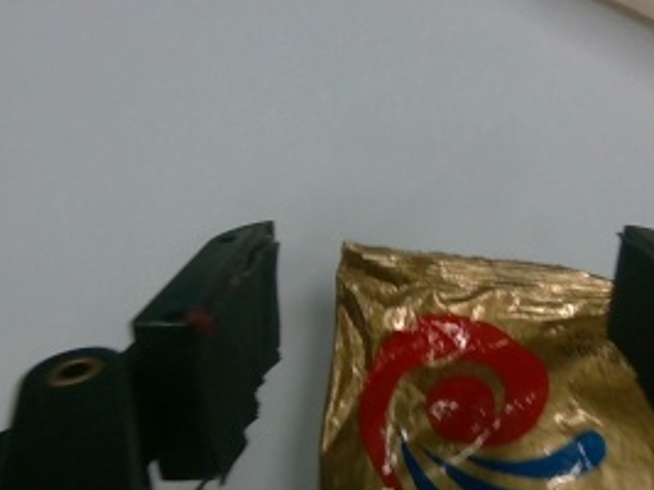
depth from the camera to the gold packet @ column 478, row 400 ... 5 inches.
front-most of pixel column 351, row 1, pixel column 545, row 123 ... Pixel column 545, row 123.
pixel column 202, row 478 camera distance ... 3 inches.
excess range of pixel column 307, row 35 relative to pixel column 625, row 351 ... 6 inches.
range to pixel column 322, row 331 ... 6 inches.
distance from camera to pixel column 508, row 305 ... 5 inches.
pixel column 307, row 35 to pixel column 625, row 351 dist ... 7 inches.
